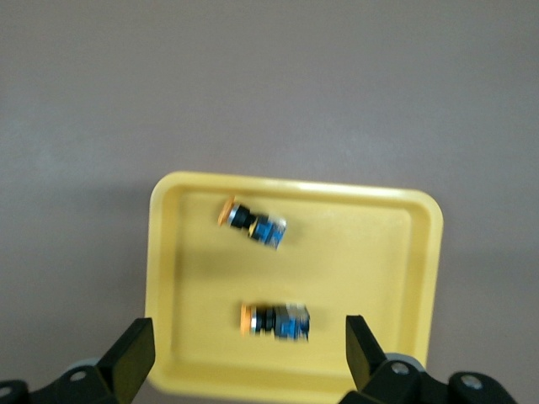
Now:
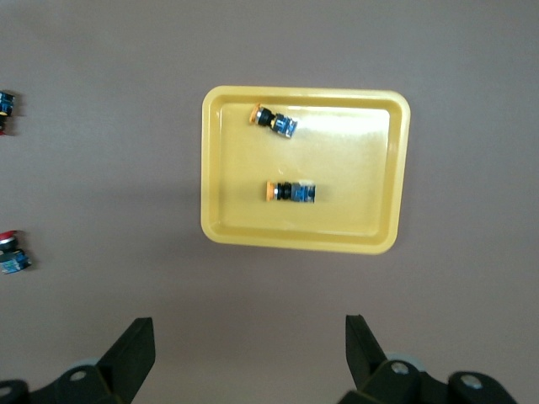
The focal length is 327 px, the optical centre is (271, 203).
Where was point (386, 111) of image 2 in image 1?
[407, 213]
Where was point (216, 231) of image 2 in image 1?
[166, 375]
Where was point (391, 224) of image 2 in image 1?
hidden
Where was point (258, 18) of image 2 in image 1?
[236, 80]
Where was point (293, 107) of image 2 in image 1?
[281, 202]
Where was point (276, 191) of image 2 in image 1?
[254, 322]
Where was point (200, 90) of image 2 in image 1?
[150, 174]
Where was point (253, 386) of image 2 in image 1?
out of view
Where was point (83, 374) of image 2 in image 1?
on the gripper
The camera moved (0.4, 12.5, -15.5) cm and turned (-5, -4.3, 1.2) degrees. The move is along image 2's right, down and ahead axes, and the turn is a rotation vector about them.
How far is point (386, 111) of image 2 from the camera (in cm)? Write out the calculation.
In image 1: (407, 213)
Lens distortion: small
With the camera's turn undone = (407, 213) rotated by (5, 4.3, -1.2) degrees = (437, 181)
Shift in y = 181 - 111 = 70 px
Pixels from centre = 181 - 203 = -22 px
Depth = (focal length * move down - pixels from centre * move ahead) / shift = (327 * 12.5 - (-22) * (-15.5)) / 70 = (4087.5 - 341) / 70 = 3746.5 / 70 = 53.5 cm
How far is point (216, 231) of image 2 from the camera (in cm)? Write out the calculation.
In image 1: (166, 375)
Lens distortion: small
With the camera's turn undone = (166, 375) rotated by (5, 4.3, -1.2) degrees = (199, 339)
Shift in y = 339 - 231 = 108 px
Pixels from centre = 339 - 203 = 136 px
Depth = (focal length * move down - pixels from centre * move ahead) / shift = (327 * 12.5 - 136 * (-15.5)) / 108 = (4087.5 - (-2108)) / 108 = 6195.5 / 108 = 57.4 cm
